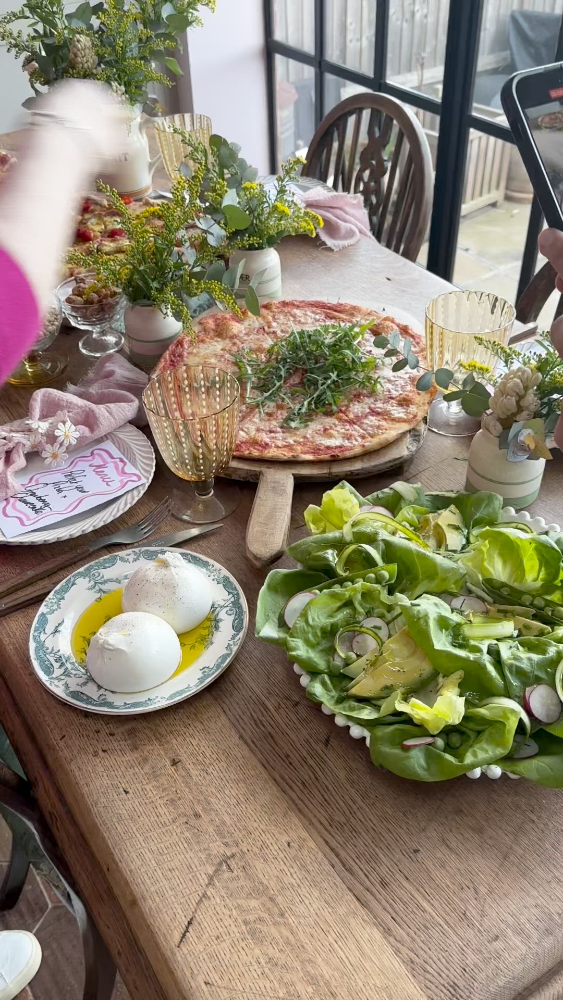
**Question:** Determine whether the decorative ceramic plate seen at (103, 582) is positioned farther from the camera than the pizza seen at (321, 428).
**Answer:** No

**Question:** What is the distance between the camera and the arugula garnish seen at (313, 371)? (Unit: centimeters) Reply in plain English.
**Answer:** Seen from the camera, the arugula garnish seen at (313, 371) lies at a depth of 132 cm.

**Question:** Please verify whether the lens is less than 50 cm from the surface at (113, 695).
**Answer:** No

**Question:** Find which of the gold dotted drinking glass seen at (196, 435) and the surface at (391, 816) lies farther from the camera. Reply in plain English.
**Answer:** Comparing how far the gold dotted drinking glass seen at (196, 435) and the surface at (391, 816) are from the camera, the farther is the gold dotted drinking glass seen at (196, 435).

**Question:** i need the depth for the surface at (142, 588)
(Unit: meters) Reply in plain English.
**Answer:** From the viewpoint of this photo, the surface at (142, 588) is 1.02 m away.

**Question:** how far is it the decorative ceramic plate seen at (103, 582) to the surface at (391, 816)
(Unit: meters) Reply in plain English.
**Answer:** As the crow flies, the decorative ceramic plate seen at (103, 582) to the surface at (391, 816) is 0.34 m.

